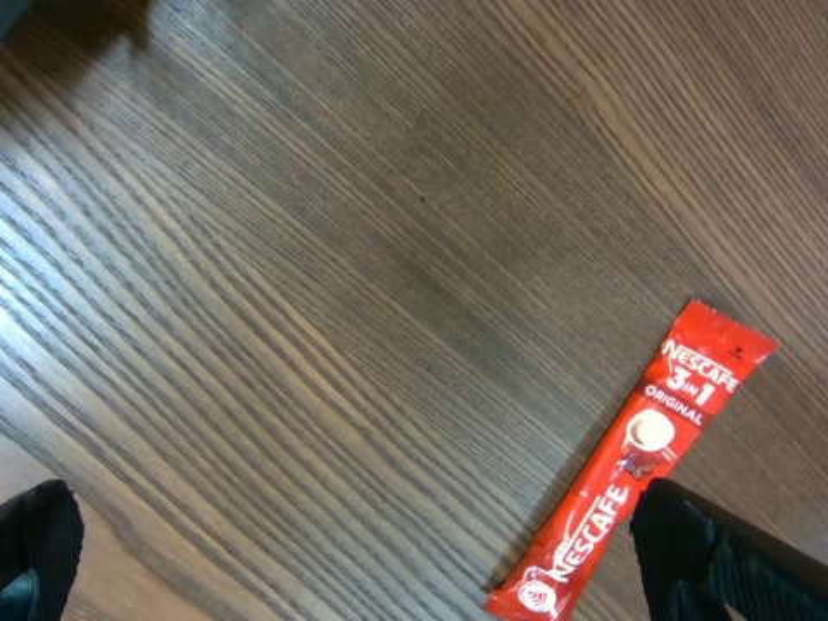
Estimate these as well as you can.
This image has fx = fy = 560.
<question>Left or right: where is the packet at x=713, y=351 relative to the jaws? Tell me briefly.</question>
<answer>I'd say right.</answer>
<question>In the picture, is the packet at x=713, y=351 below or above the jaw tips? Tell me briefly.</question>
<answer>The packet at x=713, y=351 appears above the jaw tips in the picture.</answer>
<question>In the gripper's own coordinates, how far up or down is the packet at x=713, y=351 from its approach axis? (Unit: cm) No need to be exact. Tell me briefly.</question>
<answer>Shift 4 cm down.</answer>
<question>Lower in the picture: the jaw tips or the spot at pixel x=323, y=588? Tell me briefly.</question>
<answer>In the picture, the spot at pixel x=323, y=588 appears lower than the jaw tips.</answer>
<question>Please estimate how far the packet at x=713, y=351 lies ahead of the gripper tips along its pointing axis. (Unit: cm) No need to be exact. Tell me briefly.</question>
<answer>12 cm or so.</answer>
